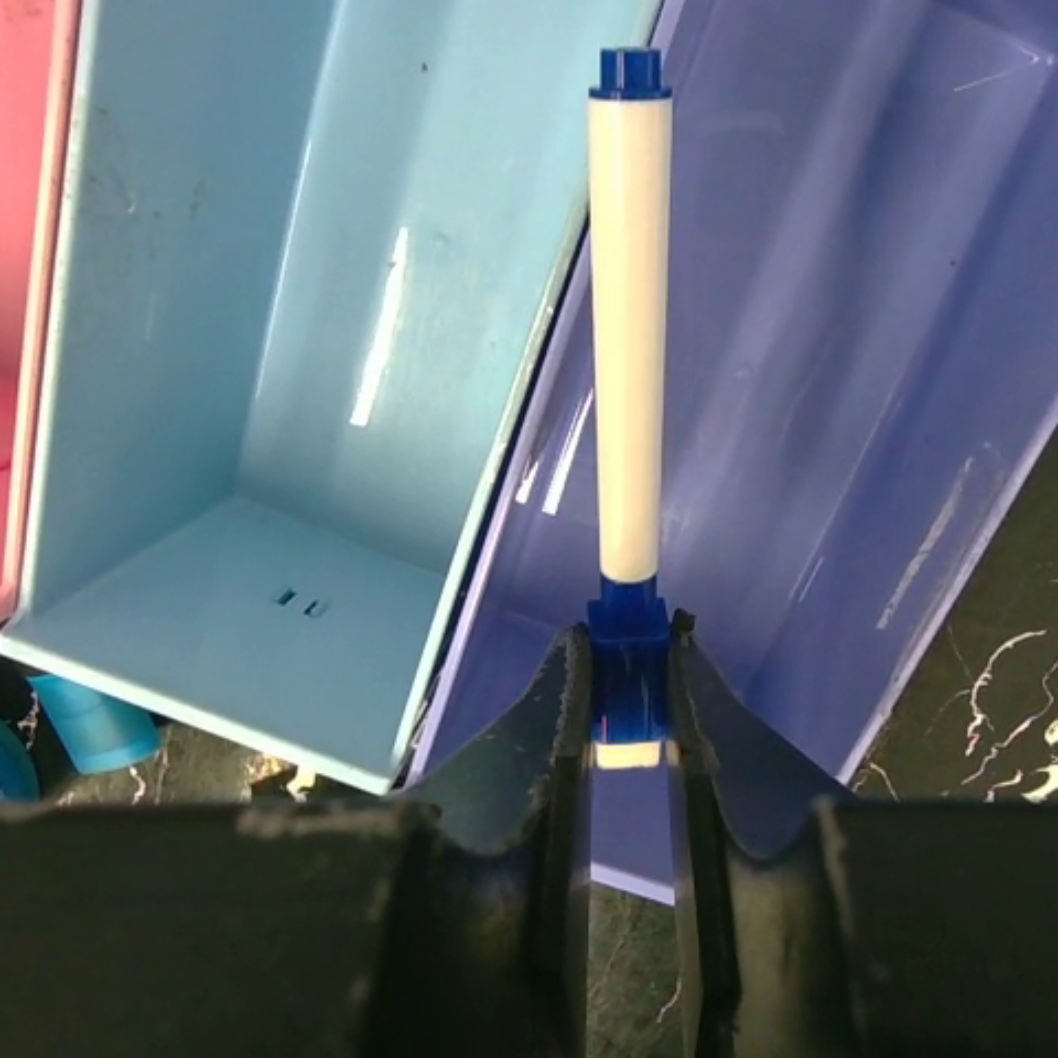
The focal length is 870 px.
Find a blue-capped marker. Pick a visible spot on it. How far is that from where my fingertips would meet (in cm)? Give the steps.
Where the fingertips would meet: pixel (633, 651), depth ≈ 14.9 cm
Blue-capped marker: pixel (631, 104), depth ≈ 9.7 cm
Ahead = object depth − fingertip depth = 9.7 − 14.9 = -5.2 cm
Right of the fingertips ≈ 0.0 cm
Down from the fingertips ≈ -6.9 cm
Straight-line distance = √(ahead² + right² + down²) = √((-5.2)² + 0.0² + (-6.9)²) = 8.6 cm
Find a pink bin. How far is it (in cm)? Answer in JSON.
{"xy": [1, 54], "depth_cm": 18.3}
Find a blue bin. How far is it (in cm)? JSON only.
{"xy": [931, 192], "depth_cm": 17.7}
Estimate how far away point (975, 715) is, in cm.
22.6
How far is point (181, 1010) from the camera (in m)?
0.029
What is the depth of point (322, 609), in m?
0.192
